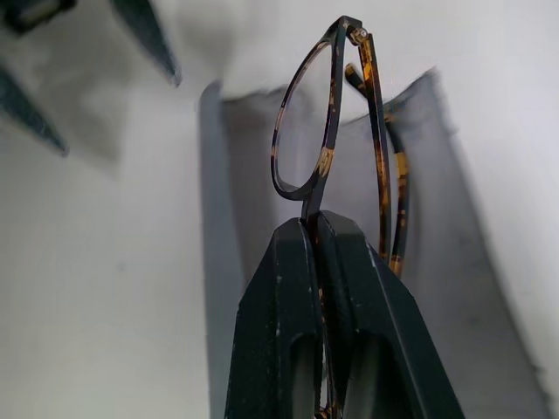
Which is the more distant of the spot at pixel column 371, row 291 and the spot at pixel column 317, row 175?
That's the spot at pixel column 317, row 175.
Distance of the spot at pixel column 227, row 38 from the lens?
20.8 cm or so.
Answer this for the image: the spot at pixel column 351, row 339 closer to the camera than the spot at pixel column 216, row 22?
Yes.
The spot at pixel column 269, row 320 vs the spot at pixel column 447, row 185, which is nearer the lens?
The spot at pixel column 269, row 320, I think.
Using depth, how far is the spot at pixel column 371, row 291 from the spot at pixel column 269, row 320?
It comes to 1.9 cm.
